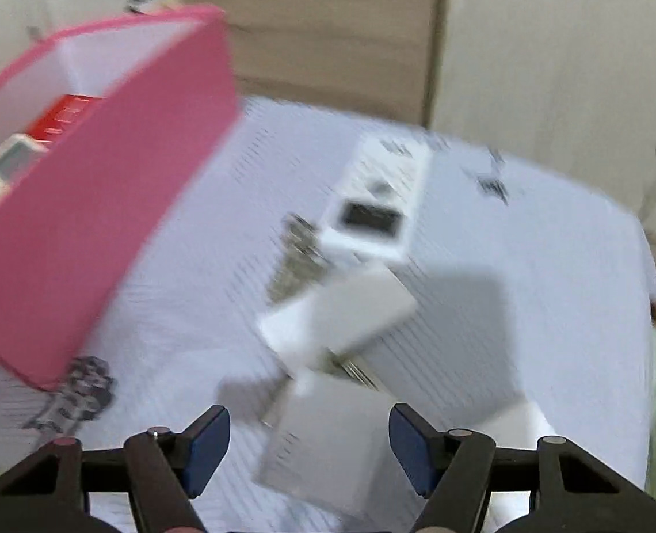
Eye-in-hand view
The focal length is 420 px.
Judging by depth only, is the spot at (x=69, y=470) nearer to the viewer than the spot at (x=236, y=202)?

Yes

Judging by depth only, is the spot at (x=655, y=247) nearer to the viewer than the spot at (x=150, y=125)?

No

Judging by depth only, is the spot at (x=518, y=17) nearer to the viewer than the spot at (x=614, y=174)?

Yes

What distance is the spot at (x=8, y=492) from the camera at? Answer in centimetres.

5.6 centimetres

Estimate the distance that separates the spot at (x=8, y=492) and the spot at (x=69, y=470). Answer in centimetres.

1.4 centimetres

